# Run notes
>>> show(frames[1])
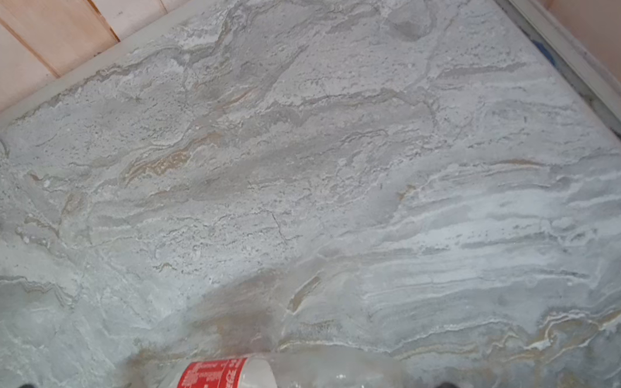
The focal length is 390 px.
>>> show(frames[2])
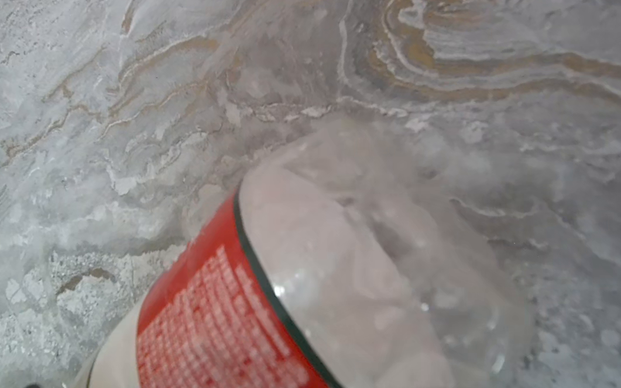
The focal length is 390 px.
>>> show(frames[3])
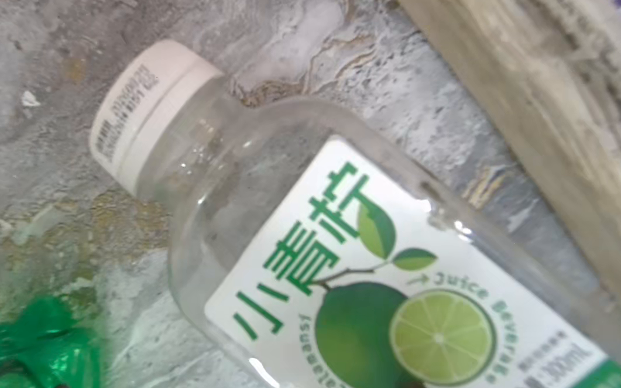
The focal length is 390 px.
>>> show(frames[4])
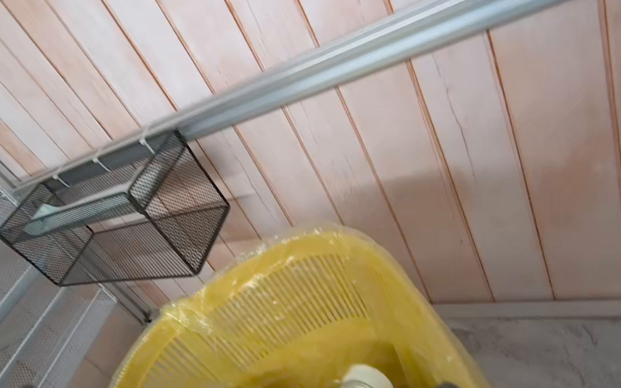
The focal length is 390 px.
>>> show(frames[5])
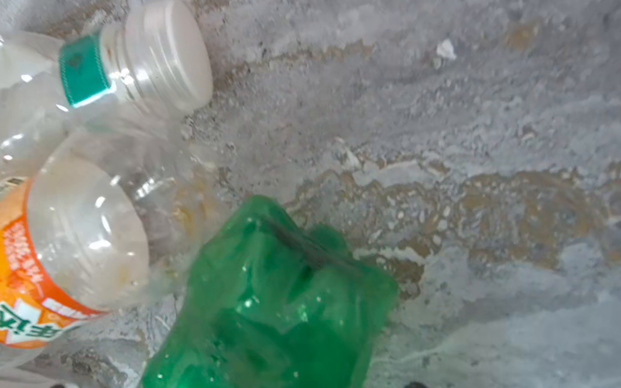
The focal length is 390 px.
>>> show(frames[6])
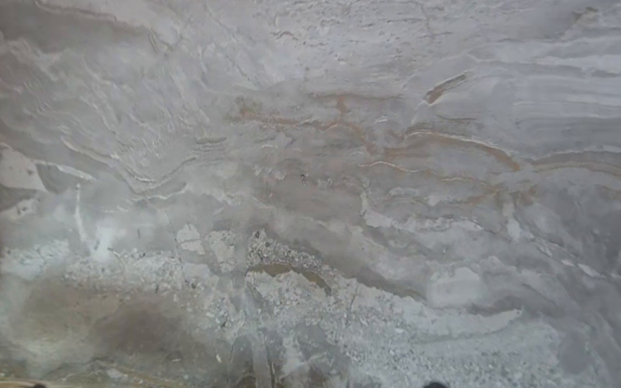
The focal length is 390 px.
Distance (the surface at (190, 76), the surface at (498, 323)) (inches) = 8
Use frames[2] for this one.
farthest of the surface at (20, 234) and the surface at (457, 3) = surface at (20, 234)
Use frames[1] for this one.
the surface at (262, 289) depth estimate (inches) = 9
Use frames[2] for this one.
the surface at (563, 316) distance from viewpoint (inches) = 5
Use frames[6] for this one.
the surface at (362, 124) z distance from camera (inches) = 8
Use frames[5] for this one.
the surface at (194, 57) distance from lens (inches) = 6
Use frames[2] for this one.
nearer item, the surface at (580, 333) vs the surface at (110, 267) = surface at (580, 333)
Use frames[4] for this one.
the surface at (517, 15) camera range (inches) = 14
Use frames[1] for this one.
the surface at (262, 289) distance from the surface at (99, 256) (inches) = 5
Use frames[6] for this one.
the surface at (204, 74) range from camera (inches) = 9
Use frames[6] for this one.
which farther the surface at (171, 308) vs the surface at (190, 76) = surface at (190, 76)
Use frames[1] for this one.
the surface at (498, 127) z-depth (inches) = 10
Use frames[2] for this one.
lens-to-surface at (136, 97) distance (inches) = 6
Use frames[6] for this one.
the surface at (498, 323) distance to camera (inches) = 7
